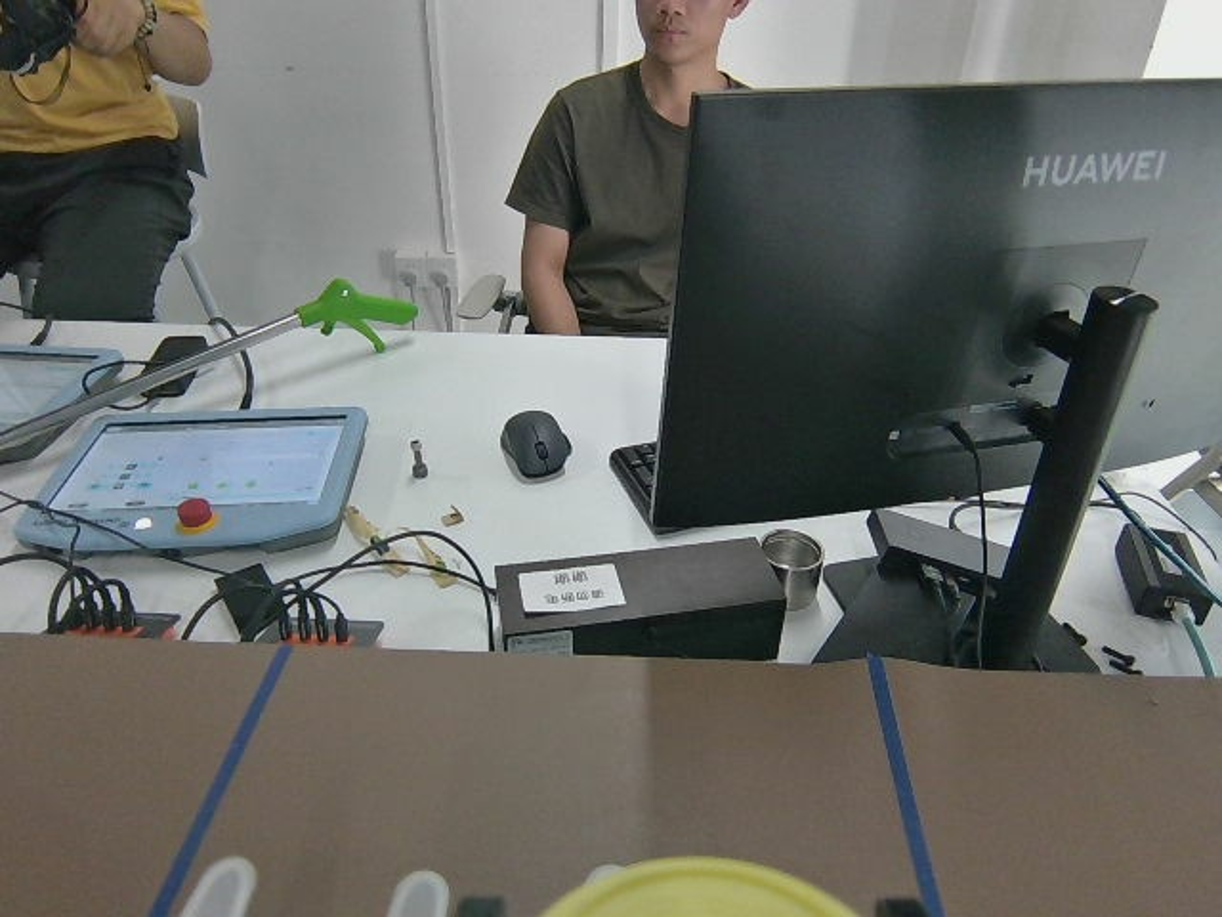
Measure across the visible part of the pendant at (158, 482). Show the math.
True span: about 30.0 cm
Opposite edges: (45, 486), (354, 477)
Span in the image = sqrt((354 - 45)^2 + (486 - 477)^2) = 309 px
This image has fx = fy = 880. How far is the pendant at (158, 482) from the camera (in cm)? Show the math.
Depth = focal length * true span / span in the image = 880 * 30.0 / 309 = 85.4 cm
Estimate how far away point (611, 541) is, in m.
0.86
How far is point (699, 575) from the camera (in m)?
0.72
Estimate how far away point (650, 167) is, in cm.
145.7
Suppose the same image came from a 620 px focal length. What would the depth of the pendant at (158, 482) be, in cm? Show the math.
Depth = focal length * true span / span in the image = 620 * 30.0 / 309 = 60.2 cm
